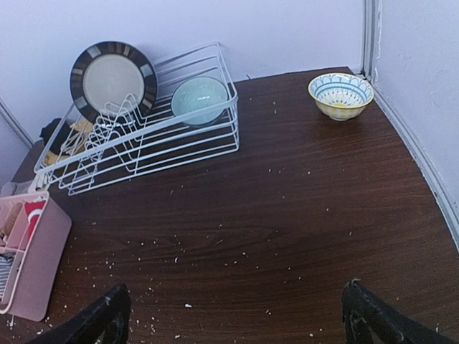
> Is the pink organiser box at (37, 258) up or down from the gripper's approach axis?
The gripper should go down.
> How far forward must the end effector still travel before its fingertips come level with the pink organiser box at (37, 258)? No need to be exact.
It's 15 cm.
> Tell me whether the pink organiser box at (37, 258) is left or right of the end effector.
The pink organiser box at (37, 258)? left.
